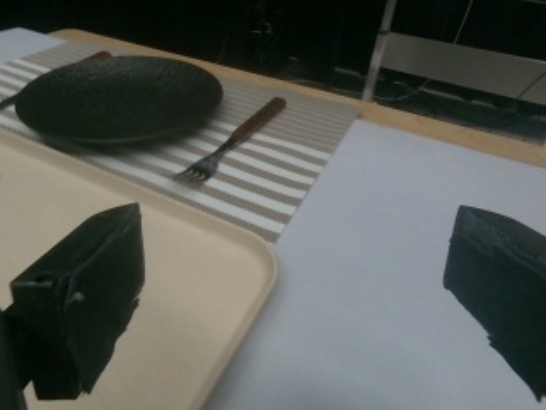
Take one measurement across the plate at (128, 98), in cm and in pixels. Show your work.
Physical size ~ 20.3 cm
Edge pixels: (17, 99), (220, 99)
Apparent size = 220 - 17 = 203 px
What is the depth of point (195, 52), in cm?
159.4
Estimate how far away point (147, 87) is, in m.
0.436
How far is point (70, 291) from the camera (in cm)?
6.2
